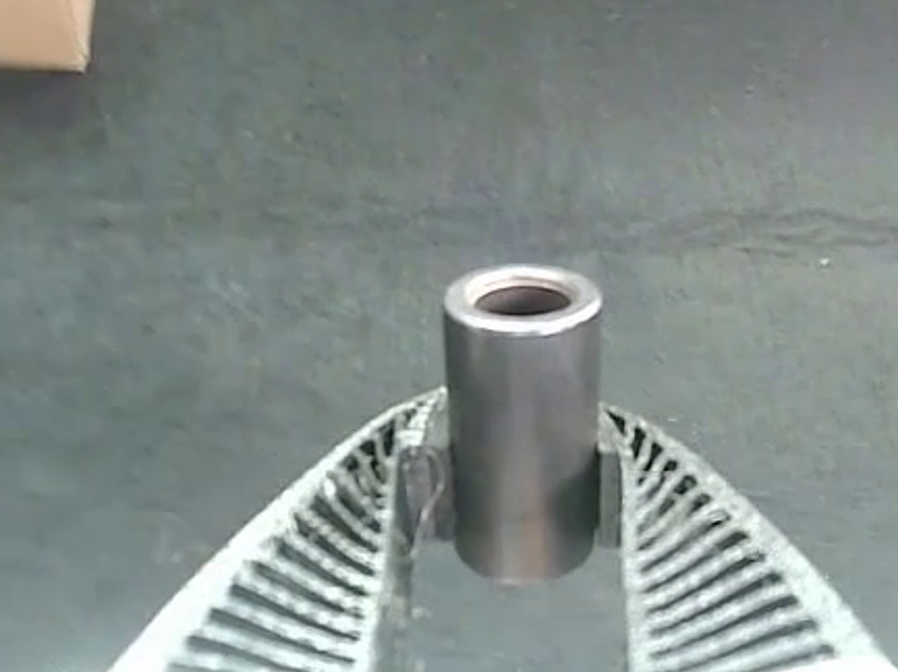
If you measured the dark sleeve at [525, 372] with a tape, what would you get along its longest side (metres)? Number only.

0.041

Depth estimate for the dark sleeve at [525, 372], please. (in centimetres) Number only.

10.9

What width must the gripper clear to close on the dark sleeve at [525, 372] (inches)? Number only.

0.7

